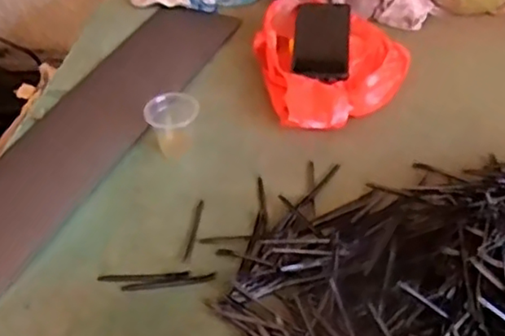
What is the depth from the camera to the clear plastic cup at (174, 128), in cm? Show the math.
Edge pixels: (171, 92), (171, 157)
True span across the view ≈ 8.0 cm
Span in the image = 157 − 92 = 65 px
Focal length ≈ 630 px
Distance from the camera = focal length × true span ÷ span in the image = 630 × 8.0 ÷ 65 = 77.5 cm
